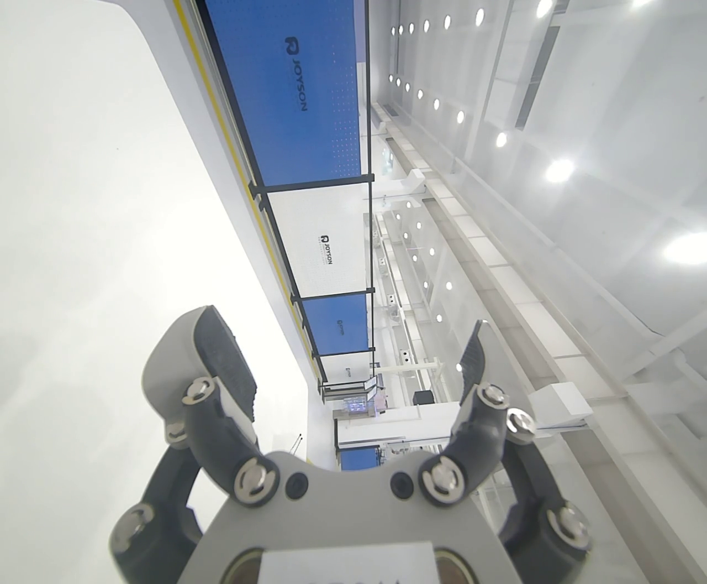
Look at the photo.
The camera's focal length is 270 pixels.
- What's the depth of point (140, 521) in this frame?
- 0.06 meters.
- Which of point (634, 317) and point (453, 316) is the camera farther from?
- Point (453, 316).
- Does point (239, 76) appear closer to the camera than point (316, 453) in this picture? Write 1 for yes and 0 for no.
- 1
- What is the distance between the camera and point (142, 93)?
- 0.27 meters.
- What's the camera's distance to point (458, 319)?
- 4.81 meters.
